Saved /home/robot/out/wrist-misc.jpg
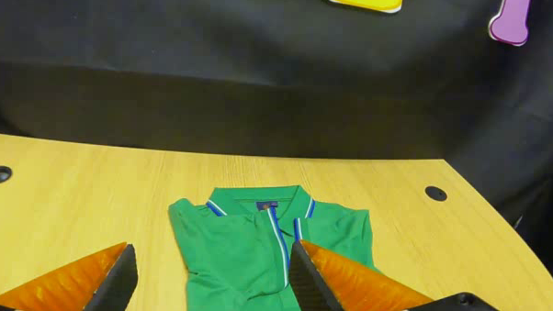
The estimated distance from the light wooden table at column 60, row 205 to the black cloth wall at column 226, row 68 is 12.6 inches.
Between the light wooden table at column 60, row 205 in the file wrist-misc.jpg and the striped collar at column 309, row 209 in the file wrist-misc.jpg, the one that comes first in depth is the light wooden table.
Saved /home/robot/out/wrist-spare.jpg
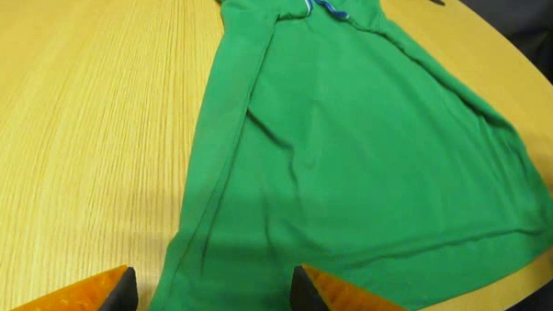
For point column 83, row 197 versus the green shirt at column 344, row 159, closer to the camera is point column 83, row 197.
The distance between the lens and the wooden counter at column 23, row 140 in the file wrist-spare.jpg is 6.3 inches.
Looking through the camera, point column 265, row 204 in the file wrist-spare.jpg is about 7.1 inches away.
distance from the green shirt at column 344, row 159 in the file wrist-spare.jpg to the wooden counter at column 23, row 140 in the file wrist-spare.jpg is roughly 9.5 inches
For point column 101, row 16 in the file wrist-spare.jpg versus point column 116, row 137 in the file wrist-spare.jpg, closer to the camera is point column 116, row 137 in the file wrist-spare.jpg.
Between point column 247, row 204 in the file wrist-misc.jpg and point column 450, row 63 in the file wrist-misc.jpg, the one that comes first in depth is point column 247, row 204 in the file wrist-misc.jpg.
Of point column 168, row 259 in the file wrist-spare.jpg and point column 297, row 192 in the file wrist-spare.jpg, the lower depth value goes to point column 168, row 259 in the file wrist-spare.jpg.
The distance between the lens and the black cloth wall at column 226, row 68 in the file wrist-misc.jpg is 15.5 inches.
